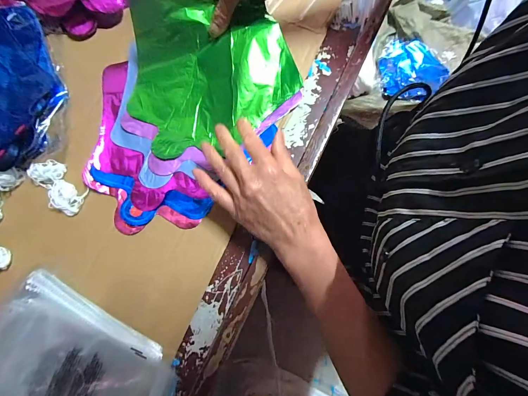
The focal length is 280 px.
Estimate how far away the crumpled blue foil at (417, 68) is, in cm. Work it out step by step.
Opposite edges: (377, 70), (449, 70)
Actual span ≈ 24.3 cm
Apparent span = 449 - 377 = 72 px
Depth = focal length · actual span / apparent span = 280 · 24.3 / 72 = 94.5 cm
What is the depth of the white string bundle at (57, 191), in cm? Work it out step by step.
Opposite edges: (31, 163), (78, 212)
Actual span ≈ 8.7 cm
Apparent span = √((78 - 31)² + (212 - 163)²) = 68 px
Depth = focal length · actual span / apparent span = 280 · 8.7 / 68 = 35.8 cm
